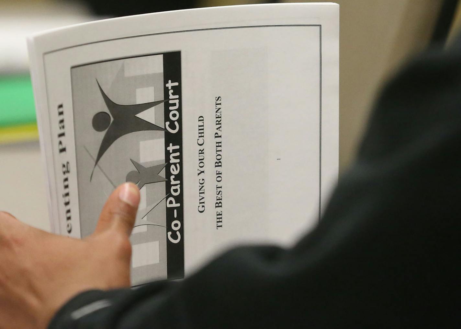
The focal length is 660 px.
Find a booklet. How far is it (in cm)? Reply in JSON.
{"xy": [192, 125], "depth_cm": 46.5}
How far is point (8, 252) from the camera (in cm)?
41.5
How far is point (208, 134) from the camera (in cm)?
46.5
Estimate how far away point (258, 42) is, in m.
0.459
